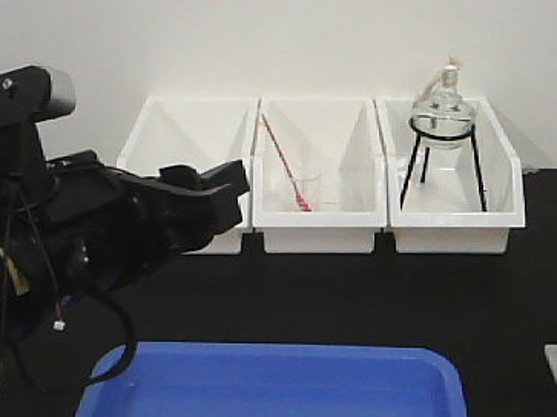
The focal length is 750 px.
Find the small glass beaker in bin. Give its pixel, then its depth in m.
(307, 192), 0.993 m
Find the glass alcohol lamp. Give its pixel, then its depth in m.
(444, 118), 0.943 m
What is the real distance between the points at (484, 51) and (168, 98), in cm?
43.4
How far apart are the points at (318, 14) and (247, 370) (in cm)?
47.9
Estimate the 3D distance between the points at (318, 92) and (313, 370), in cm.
43.1
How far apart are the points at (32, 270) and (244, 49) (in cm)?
71.3
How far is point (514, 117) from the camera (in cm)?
105.3
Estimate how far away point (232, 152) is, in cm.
106.3
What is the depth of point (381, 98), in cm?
103.5
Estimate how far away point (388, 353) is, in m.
0.708
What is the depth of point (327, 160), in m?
1.074
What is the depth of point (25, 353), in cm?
31.6
